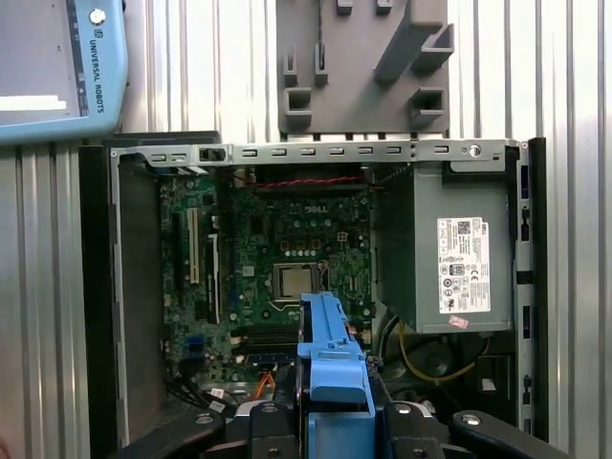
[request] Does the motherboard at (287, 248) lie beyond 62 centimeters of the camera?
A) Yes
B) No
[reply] B
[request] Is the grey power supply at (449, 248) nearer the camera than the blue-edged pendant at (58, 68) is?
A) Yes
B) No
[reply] A
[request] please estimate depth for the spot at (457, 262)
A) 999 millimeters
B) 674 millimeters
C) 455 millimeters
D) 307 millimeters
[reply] D
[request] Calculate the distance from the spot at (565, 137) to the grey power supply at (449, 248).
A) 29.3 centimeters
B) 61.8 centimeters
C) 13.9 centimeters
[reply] A
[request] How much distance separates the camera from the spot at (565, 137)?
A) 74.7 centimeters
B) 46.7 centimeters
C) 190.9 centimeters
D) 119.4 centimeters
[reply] B
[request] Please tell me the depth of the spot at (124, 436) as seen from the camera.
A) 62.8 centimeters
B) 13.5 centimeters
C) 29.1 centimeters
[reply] C
